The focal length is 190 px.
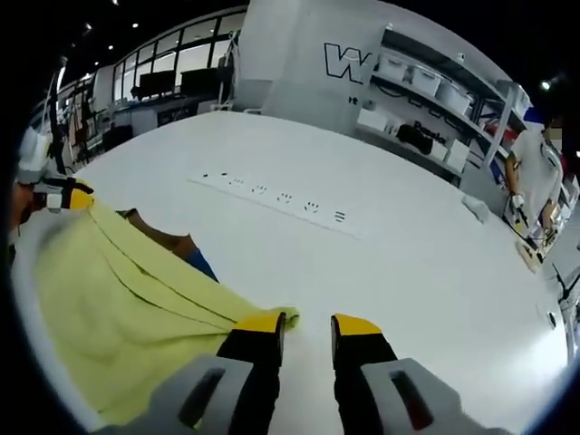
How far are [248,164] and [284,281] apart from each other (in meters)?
0.252

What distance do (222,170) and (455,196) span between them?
0.760 m

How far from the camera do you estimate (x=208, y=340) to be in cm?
11.3

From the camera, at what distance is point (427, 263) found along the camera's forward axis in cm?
23.5

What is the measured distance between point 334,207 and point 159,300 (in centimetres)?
25.4

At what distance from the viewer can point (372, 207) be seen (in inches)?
12.31

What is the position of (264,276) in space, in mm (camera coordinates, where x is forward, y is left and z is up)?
(176, 35, -47)

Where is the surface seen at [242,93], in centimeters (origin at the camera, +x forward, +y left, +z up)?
(170.4, 66.0, 151.0)

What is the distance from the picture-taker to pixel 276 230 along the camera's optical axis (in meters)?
0.226

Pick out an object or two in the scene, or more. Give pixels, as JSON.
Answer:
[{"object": "garment", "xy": [136, 290]}]

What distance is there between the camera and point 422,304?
180 mm

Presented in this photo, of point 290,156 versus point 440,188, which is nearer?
point 290,156

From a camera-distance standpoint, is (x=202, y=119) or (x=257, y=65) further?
(x=257, y=65)

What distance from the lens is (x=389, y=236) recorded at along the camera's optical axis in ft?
0.859

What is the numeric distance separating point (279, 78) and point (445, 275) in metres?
2.359

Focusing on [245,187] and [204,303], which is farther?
[245,187]

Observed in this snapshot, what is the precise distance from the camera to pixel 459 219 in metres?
0.389

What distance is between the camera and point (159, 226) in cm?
18.8
